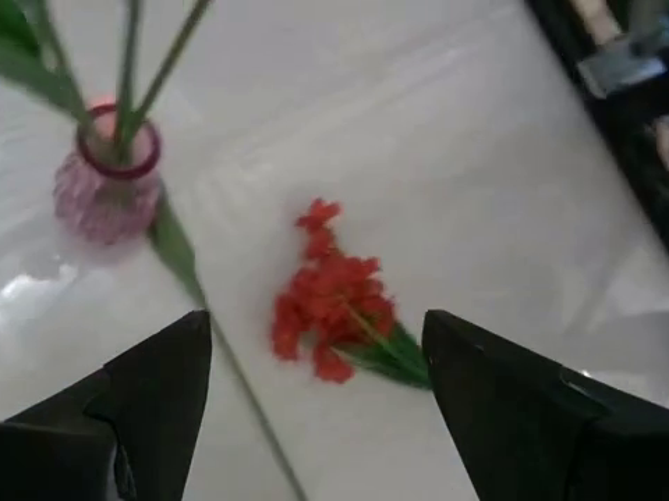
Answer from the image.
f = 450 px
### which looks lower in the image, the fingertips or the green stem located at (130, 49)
The fingertips.

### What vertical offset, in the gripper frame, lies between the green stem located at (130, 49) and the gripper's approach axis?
Up by 85 mm.

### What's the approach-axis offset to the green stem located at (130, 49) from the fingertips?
Roughly 261 mm.

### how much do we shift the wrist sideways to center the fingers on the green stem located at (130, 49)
Left by 117 mm.

